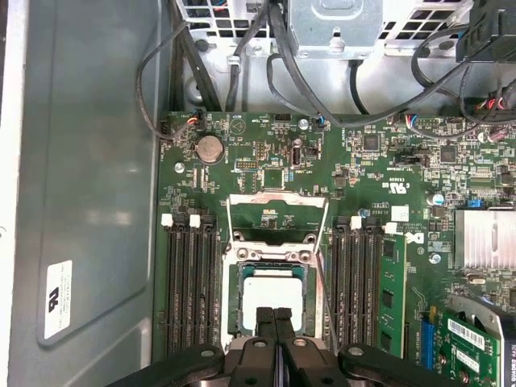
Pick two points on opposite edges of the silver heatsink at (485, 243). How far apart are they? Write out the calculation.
Physical size ~ 4.1 cm
Edges: (485, 210), (485, 268)
Size in pixels = 268 - 210 = 58 px
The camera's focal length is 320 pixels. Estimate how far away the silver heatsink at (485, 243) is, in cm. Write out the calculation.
Depth = focal length * physical size / size in pixels = 320 * 4.1 / 58 = 22.6 cm
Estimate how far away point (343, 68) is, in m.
0.258
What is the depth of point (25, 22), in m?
0.101
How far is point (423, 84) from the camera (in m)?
0.232
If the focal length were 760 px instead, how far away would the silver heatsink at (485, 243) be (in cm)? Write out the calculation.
Depth = focal length * physical size / size in pixels = 760 * 4.1 / 58 = 53.7 cm
